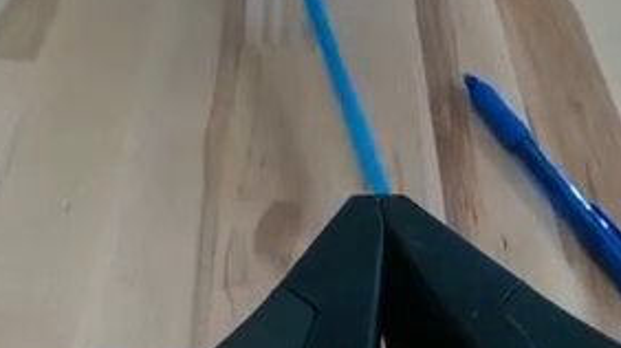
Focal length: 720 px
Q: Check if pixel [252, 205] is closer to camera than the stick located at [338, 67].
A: yes
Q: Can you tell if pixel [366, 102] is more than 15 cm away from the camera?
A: yes
